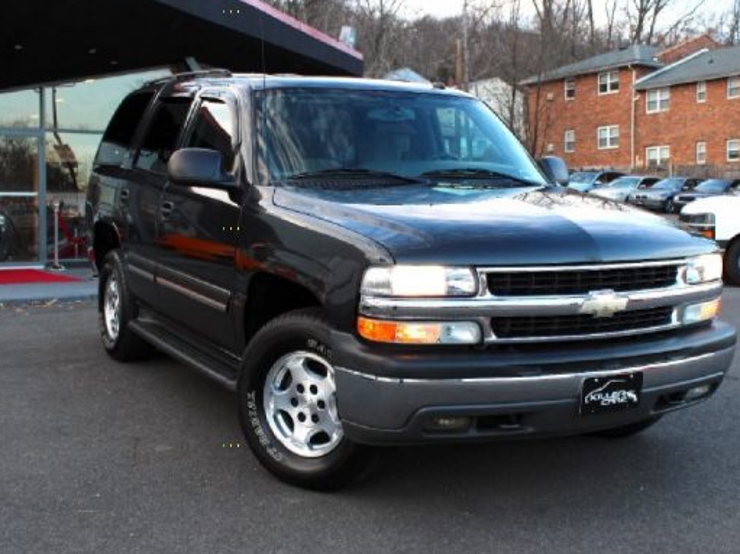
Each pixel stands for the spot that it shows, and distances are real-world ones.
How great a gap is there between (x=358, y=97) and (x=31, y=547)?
2.86 m

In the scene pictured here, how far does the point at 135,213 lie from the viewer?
5877 mm

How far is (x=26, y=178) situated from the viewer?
1386 centimetres

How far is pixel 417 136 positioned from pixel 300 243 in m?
1.35

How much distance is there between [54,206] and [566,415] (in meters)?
12.1

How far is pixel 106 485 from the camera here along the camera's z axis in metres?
4.11

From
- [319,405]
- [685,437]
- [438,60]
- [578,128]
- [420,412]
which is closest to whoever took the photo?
[420,412]

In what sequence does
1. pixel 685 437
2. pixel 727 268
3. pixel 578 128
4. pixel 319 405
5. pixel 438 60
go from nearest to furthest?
pixel 319 405, pixel 685 437, pixel 727 268, pixel 438 60, pixel 578 128

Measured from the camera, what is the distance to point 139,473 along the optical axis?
14.0 feet

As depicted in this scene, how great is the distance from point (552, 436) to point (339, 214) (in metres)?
1.31

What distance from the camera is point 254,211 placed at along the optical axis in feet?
14.1

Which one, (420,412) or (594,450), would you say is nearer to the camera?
(420,412)

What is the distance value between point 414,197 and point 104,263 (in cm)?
344

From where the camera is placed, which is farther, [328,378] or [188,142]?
[188,142]

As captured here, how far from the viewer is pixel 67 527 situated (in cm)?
362

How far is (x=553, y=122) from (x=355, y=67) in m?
39.2

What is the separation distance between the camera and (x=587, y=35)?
61.5 meters

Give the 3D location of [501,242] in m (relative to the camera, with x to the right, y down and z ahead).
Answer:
(0.54, -0.14, 3.48)

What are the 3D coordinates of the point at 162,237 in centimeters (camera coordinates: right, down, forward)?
(-128, -24, 538)

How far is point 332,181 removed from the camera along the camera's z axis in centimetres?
439

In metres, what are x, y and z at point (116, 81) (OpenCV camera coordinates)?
(-4.18, -3.23, 14.40)

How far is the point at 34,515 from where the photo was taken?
3.75 m

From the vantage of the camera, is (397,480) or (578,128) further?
(578,128)
